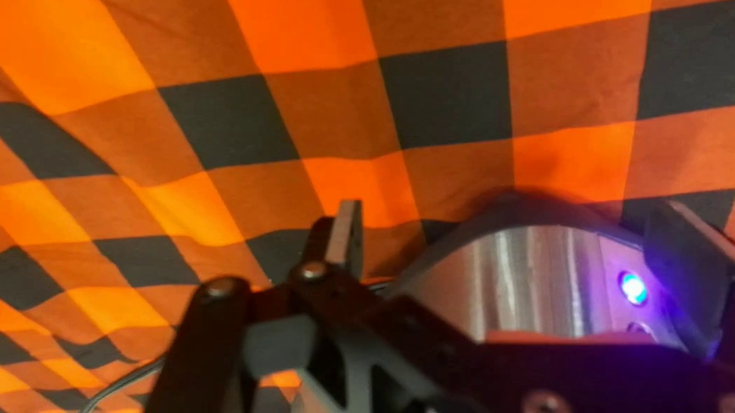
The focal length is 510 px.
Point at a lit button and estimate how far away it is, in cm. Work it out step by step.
Pixel: (632, 288)
Edge pixels: (624, 272), (643, 303)
Apparent size = sqrt((643 - 624)^2 + (303 - 272)^2) = 36 px
True size: about 1.1 cm
Depth = focal length * true size / apparent size = 510 * 1.1 / 36 = 15.6 cm
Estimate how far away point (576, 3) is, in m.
0.144
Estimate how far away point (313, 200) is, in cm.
21.0
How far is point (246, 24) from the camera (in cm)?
15.8
